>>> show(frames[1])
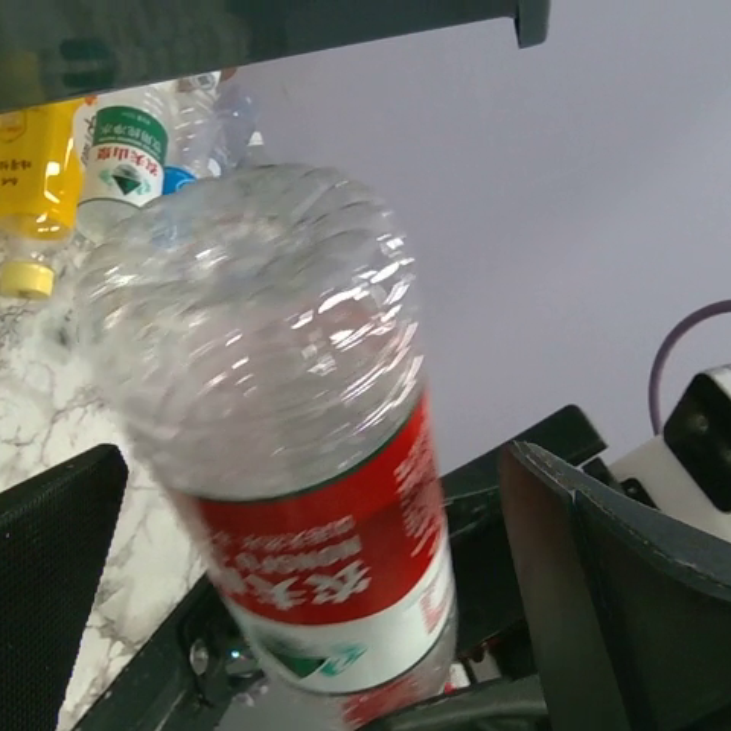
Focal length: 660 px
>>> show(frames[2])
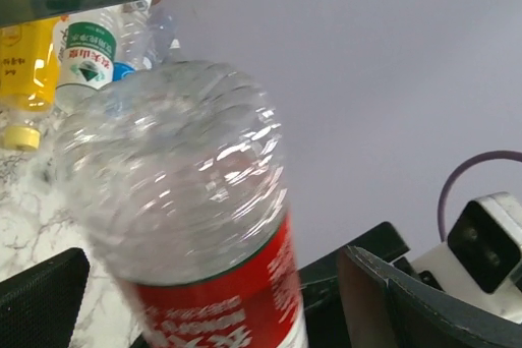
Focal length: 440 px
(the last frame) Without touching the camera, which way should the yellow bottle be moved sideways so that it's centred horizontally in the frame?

Right.

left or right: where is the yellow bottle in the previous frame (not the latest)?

Left.

